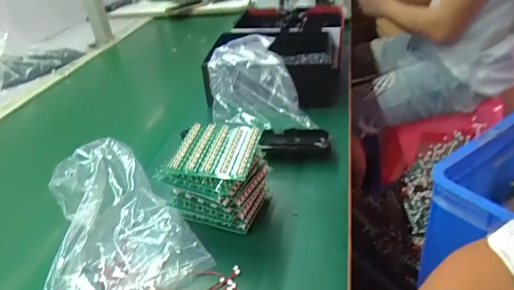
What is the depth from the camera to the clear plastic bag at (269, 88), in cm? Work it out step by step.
Edges: (213, 122), (314, 123)
Physical size parallel to the image plane: about 17.0 cm
Size in the image = sqrt((314 - 213)^2 + (123 - 122)^2) = 101 px
Focal length: about 370 px
Distance from the camera = focal length * physical size / size in the image = 370 * 17.0 / 101 = 62.3 cm
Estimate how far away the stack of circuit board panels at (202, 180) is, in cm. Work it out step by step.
Edges: (154, 177), (266, 177)
Physical size parallel to the image plane: about 13.0 cm
Size in the image = 266 - 154 = 112 px
Distance from the camera = focal length * physical size / size in the image = 370 * 13.0 / 112 = 42.9 cm
